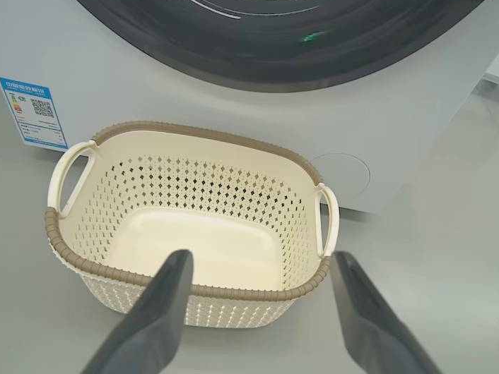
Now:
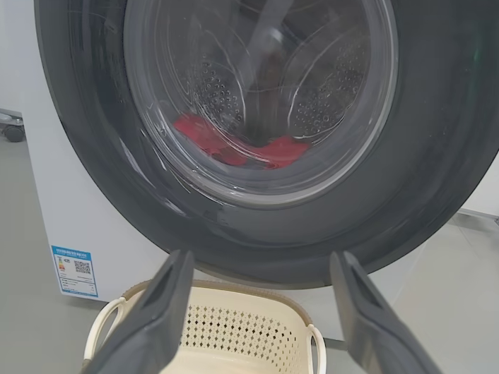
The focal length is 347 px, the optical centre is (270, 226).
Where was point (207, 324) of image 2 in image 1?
[199, 183]
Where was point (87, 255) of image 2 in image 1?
[45, 91]
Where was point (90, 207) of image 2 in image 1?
[35, 18]
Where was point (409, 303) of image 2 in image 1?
[422, 175]
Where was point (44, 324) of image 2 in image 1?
[7, 179]
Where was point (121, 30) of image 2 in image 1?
out of view
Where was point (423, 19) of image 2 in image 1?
out of view
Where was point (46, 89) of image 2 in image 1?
out of view
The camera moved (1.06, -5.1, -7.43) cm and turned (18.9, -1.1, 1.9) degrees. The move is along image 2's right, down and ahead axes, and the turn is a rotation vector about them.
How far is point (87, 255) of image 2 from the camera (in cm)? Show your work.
Match in image 1: (45, 91)
Lens distortion: too large to triangulate
Estimated depth ≈ 47.9 cm
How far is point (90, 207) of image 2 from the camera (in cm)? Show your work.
Match in image 1: (35, 18)
Lens distortion: too large to triangulate
Estimated depth ≈ 42.7 cm
